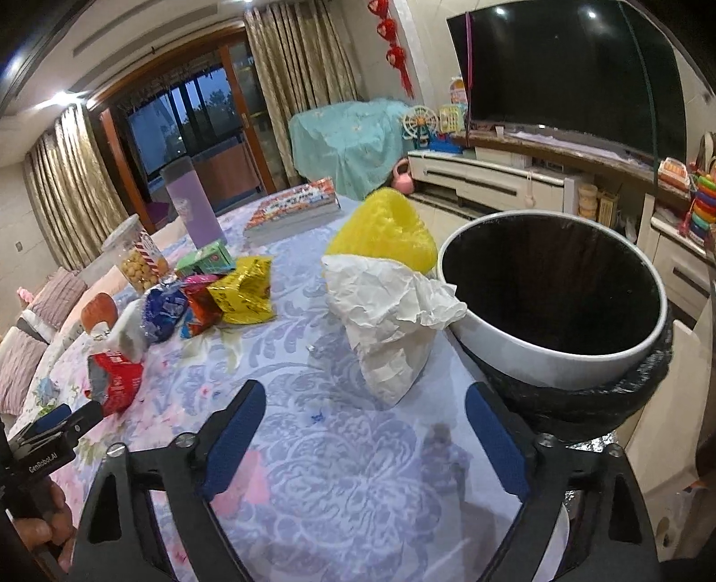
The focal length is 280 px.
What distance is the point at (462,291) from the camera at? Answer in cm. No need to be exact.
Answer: approx. 25 centimetres
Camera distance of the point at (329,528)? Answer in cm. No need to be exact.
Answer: approx. 11 centimetres
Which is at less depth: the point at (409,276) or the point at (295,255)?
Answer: the point at (409,276)
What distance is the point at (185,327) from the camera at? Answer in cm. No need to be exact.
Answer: approx. 26 centimetres
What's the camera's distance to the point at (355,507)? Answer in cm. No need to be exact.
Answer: approx. 11 centimetres
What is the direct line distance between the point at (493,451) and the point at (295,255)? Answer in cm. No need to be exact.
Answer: approx. 32 centimetres
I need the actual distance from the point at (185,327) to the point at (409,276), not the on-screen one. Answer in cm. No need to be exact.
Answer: approx. 25 centimetres
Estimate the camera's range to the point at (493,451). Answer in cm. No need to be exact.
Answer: approx. 8 centimetres
